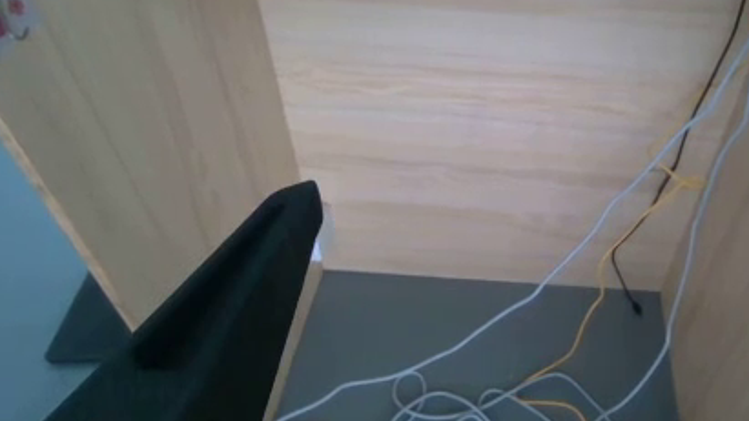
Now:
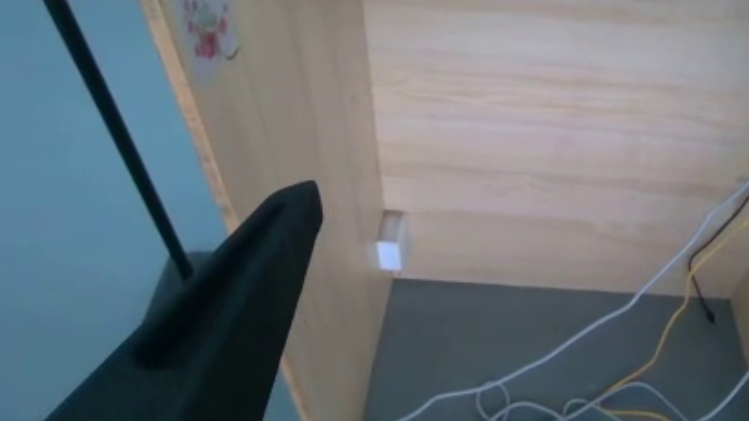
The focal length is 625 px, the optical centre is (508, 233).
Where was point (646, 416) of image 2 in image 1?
[558, 406]
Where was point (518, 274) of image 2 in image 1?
[446, 265]
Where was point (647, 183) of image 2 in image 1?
[561, 174]
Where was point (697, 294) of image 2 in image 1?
[620, 286]
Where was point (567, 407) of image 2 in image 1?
[483, 397]
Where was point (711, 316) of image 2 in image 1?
[638, 308]
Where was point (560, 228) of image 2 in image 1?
[481, 219]
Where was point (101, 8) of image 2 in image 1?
hidden
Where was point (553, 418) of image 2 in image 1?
[467, 407]
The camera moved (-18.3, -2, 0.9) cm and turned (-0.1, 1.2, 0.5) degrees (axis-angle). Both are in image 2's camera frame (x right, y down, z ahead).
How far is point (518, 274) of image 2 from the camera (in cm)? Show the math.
In image 1: (446, 265)
Lens distortion: small
Corrected for the turn = (446, 265) rotated by (0.1, -1.2, -0.5) degrees = (433, 265)
Shift in x = 433 − 518 = -85 px
Pixels from centre = 433 − 508 = -75 px
Depth = (focal length × move right − pixels from centre × move ahead) ÷ shift = (625 × (-18.3) − (-75) × 0.9) ÷ (-85) = (-11437.5 − (-67.5)) ÷ (-85) = -11370 ÷ (-85) = 133.8 cm
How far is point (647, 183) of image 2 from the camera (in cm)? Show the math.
In image 1: (561, 174)
Lens distortion: small
Corrected for the turn = (561, 174) rotated by (0.1, -1.2, -0.5) degrees = (547, 173)
Shift in x = 547 − 647 = -100 px
Pixels from centre = 547 − 508 = 39 px
Depth = (focal length × move right − pixels from centre × move ahead) ÷ shift = (625 × (-18.3) − 39 × 0.9) ÷ (-100) = (-11437.5 − 35.1) ÷ (-100) = -11472.6 ÷ (-100) = 114.7 cm
